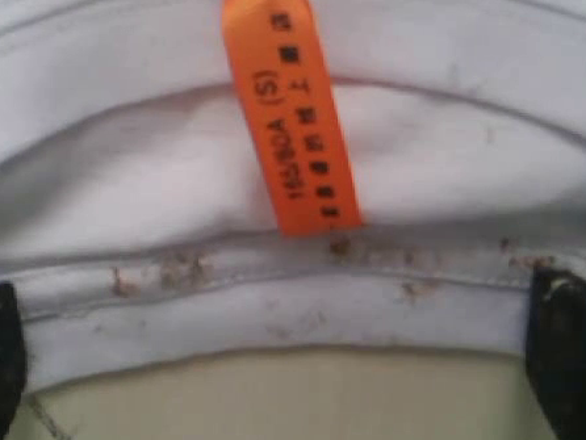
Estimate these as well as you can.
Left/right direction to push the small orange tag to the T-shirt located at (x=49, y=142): left.
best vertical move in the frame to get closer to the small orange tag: up
